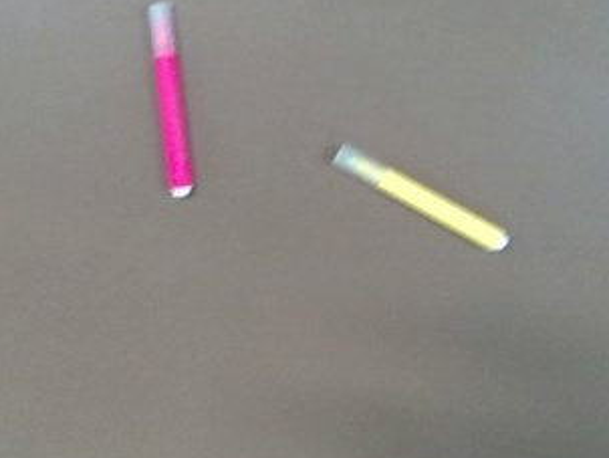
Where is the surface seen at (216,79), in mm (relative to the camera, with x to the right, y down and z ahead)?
(-62, -104, 543)

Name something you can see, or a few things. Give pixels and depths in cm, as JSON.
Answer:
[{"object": "magenta pen", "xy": [174, 99], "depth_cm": 53.8}, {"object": "yellow pen", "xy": [422, 198], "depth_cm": 55.8}]

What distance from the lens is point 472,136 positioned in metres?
0.56

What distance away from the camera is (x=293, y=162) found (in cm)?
55.5

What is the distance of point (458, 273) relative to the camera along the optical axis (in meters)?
0.57

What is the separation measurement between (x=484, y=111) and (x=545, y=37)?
0.204ft

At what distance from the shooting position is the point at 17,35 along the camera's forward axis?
0.53m

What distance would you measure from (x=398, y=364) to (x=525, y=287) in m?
0.10

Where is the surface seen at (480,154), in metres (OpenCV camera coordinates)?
(0.120, -0.052, 0.561)

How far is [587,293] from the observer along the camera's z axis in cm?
58.2

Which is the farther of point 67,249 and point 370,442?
point 370,442

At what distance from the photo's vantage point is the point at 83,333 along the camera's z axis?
57.0cm

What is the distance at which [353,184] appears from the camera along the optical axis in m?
0.56

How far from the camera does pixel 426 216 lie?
56.4 centimetres

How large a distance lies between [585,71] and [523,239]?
12.0 cm

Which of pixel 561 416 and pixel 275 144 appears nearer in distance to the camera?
pixel 275 144

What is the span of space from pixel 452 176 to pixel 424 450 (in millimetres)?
205
